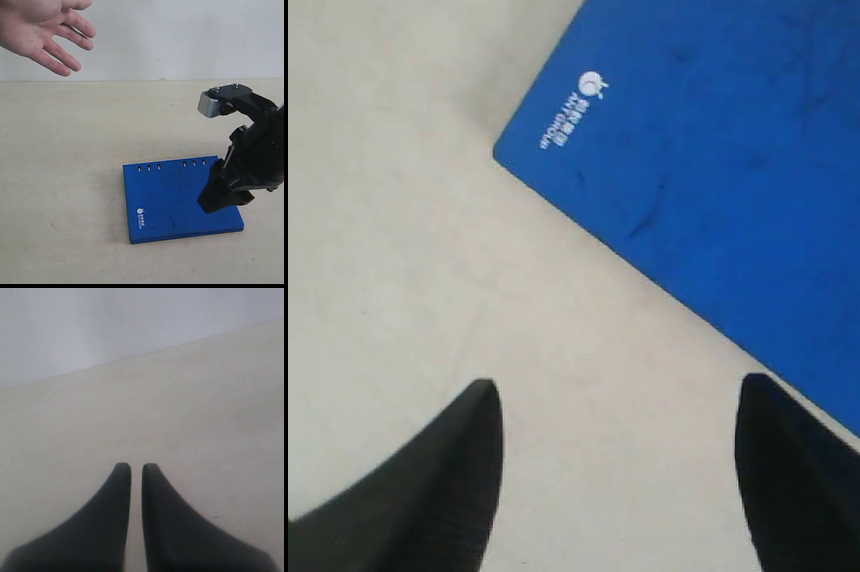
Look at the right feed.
What's the approach distance from the fingertips to the binder @ (787, 180)? 4.3 in
In this picture, the binder @ (787, 180) is left of the gripper or right? Right
